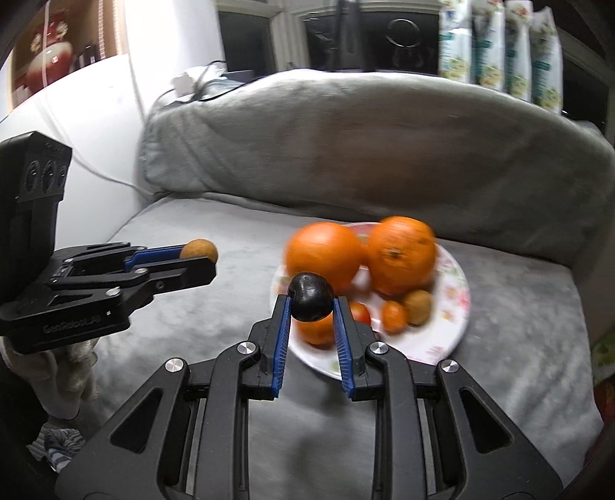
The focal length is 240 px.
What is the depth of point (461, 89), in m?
0.16
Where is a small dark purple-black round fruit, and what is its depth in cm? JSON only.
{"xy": [310, 292], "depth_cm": 11.8}
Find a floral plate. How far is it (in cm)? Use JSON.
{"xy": [430, 342], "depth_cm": 15.7}
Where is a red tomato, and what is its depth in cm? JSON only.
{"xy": [359, 311], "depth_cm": 18.1}
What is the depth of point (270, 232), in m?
0.32
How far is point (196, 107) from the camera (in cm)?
31.0
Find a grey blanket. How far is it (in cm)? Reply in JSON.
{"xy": [492, 169], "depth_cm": 19.2}
